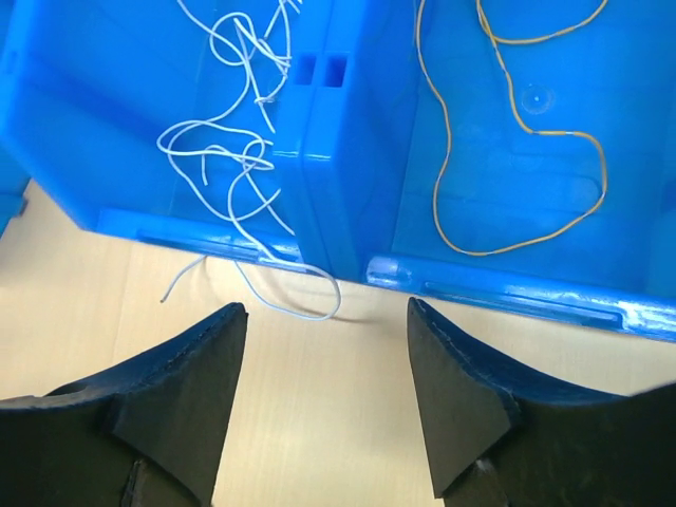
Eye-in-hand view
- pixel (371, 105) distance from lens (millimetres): 159
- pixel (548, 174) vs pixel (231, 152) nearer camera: pixel (548, 174)
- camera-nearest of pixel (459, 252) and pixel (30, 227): pixel (459, 252)
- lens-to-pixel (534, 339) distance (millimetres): 207
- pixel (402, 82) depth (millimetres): 201
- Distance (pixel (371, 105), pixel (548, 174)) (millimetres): 110
